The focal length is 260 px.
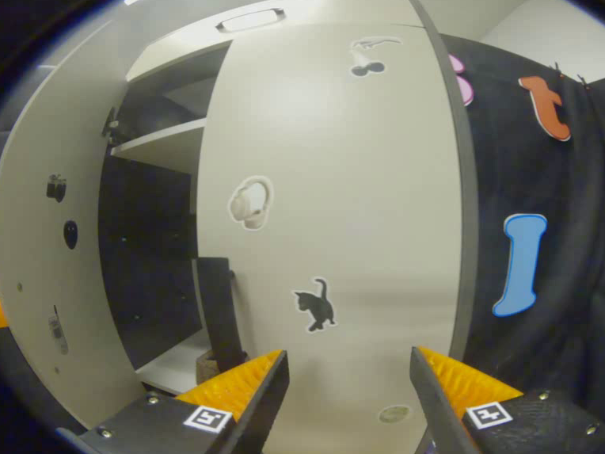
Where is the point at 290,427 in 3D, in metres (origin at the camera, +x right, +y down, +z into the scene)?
(-0.034, 0.305, 0.247)

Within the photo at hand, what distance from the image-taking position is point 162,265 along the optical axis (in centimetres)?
49.2

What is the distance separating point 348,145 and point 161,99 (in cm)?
47.4

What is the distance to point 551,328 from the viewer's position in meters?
0.434

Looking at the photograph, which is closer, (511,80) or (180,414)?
(180,414)

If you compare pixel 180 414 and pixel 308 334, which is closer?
pixel 180 414

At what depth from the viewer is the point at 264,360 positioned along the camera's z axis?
0.127m

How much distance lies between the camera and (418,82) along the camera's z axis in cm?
20.6

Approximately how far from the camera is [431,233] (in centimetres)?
20.6

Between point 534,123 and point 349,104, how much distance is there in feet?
2.094

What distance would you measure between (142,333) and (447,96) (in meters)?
0.626

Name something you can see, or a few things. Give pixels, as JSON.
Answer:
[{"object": "shoe", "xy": [207, 367]}]

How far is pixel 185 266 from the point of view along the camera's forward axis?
22.52 inches

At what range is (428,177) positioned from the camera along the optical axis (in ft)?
0.676

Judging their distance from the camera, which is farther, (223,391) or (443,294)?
(443,294)

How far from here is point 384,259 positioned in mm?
216

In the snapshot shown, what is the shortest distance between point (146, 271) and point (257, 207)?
0.357 m

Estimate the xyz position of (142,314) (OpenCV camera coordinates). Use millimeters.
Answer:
(-323, 180, 404)
